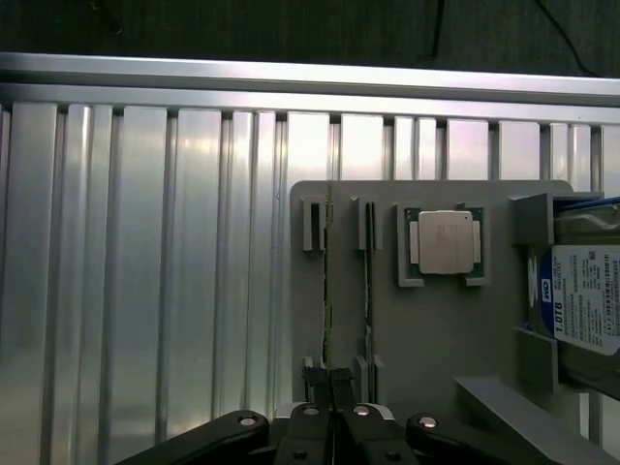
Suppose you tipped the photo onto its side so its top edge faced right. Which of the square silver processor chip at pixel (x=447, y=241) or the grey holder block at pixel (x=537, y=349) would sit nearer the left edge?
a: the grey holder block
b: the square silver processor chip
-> a
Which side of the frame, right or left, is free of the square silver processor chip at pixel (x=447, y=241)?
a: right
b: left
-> b
